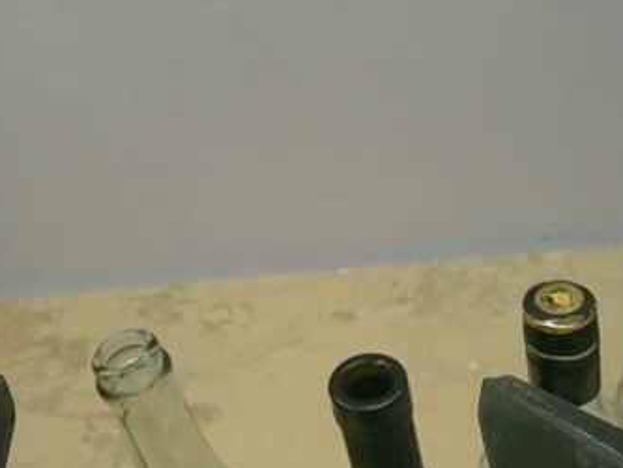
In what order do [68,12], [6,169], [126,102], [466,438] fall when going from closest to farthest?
[466,438]
[68,12]
[126,102]
[6,169]

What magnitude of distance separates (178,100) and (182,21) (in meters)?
0.079

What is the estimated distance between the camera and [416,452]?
0.314 m

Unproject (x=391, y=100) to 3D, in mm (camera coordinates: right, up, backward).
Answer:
(70, 120, -730)

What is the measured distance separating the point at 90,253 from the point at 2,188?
0.117 meters

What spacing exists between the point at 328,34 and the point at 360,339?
0.273 m

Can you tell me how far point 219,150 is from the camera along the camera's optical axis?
78.4 centimetres

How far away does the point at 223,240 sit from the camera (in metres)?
0.845

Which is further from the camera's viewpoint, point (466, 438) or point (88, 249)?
point (88, 249)

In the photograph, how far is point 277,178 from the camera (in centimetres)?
79.4

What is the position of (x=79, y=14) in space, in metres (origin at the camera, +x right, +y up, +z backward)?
(-0.212, 0.200, -0.717)

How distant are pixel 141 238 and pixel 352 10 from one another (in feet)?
1.110

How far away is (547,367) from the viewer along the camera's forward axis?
34.0 cm

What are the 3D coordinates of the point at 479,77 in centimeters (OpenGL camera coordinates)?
(14.4, 13.6, -70.9)

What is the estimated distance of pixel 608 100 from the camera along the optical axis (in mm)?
706

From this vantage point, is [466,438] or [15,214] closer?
[466,438]

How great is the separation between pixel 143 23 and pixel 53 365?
1.152ft

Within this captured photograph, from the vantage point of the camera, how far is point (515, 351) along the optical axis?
0.698 metres

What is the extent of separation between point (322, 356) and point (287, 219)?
0.152m

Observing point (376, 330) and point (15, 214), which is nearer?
point (376, 330)

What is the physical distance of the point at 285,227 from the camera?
0.826 meters

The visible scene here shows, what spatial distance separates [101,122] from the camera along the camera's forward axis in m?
0.781

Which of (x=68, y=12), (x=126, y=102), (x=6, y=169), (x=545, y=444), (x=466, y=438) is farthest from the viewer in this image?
(x=6, y=169)
